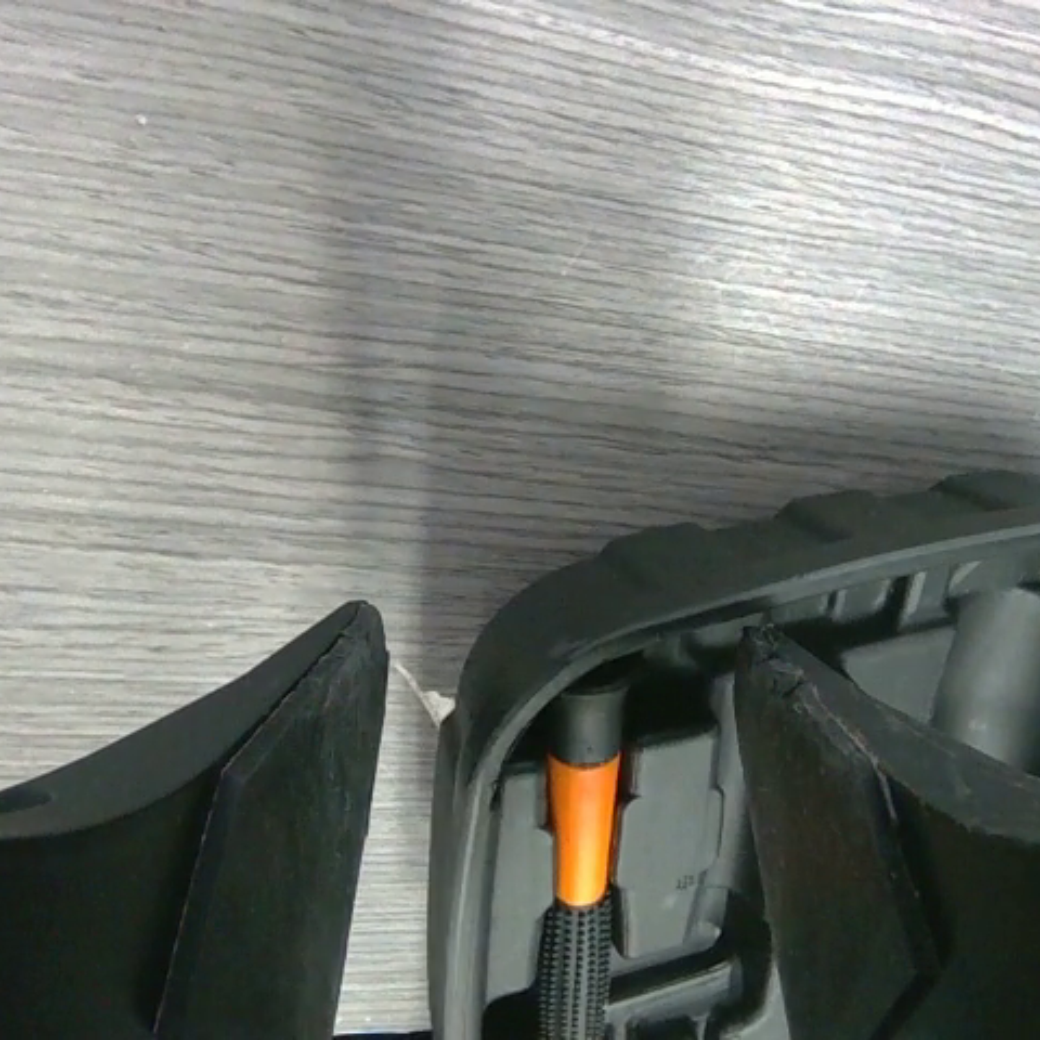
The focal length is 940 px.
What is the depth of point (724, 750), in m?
0.16
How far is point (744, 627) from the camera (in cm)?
13.4
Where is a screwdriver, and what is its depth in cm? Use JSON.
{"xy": [588, 709], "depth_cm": 13.8}
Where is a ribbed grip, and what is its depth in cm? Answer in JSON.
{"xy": [575, 930], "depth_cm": 15.8}
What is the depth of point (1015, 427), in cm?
18.1
